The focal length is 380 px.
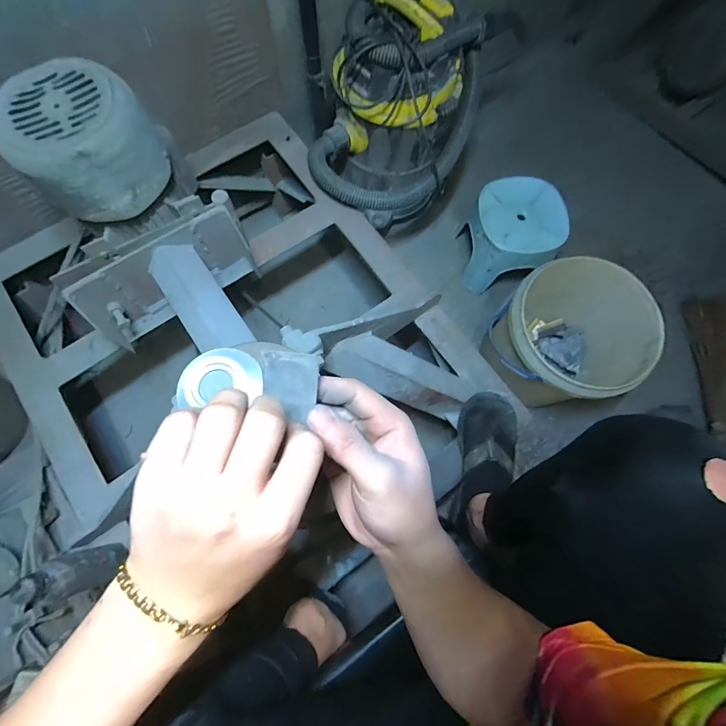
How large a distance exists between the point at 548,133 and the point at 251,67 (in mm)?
1052

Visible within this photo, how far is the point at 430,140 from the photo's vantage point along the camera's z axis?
32.36 inches

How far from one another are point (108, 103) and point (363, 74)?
1.549ft

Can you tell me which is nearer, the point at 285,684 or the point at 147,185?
the point at 285,684

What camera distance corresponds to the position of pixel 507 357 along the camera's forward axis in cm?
76.7

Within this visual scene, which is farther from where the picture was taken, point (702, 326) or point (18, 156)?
point (702, 326)

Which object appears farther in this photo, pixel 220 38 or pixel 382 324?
pixel 220 38

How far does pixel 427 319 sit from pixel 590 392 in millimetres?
323

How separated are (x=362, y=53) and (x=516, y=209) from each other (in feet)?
1.53

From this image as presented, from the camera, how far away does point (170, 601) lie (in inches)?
7.20

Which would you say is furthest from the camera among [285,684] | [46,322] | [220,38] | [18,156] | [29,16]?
[46,322]

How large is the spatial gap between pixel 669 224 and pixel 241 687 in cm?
149.3

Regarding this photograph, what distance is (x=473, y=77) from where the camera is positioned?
30.46 inches

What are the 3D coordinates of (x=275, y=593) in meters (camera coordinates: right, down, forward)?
(-0.133, 0.352, 0.578)

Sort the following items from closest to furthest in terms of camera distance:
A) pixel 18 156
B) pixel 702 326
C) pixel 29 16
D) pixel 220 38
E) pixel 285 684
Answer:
pixel 285 684, pixel 18 156, pixel 29 16, pixel 220 38, pixel 702 326

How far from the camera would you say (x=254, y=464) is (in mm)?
172

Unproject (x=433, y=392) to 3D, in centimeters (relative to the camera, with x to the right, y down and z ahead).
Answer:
(11.7, 5.0, 63.4)

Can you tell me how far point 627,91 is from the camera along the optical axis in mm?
1174

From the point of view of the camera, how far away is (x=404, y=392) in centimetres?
63.1

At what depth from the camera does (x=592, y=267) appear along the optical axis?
0.77 metres

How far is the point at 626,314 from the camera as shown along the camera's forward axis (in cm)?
76.0

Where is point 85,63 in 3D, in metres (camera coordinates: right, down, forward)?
(-0.362, -0.391, 0.494)

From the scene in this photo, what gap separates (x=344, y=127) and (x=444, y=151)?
22.4 cm
